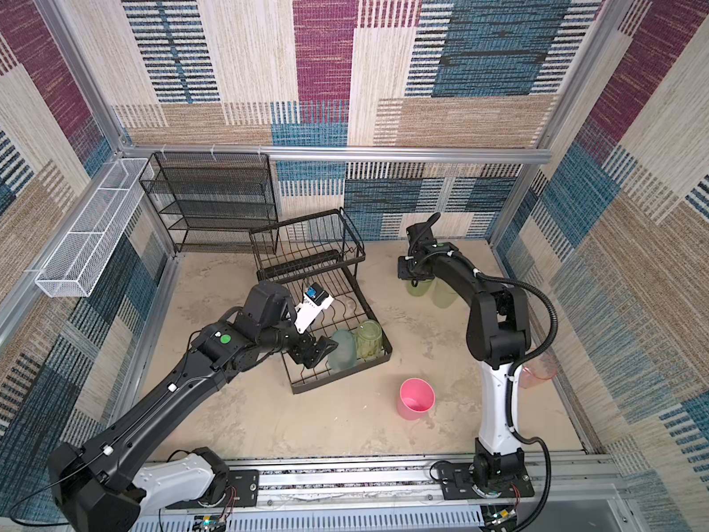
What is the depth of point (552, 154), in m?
0.95
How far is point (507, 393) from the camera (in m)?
0.62
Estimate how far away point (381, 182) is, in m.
1.09
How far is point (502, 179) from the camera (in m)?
1.08
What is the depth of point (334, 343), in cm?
67.4
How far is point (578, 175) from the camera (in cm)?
85.7
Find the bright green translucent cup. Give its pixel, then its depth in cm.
(369, 332), 89.1 cm
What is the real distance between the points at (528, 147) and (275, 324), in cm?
91.7
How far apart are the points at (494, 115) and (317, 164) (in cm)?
50.5
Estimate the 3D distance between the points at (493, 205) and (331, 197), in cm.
56.3
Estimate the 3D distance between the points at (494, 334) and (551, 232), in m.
0.56
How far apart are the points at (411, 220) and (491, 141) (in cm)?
34.7
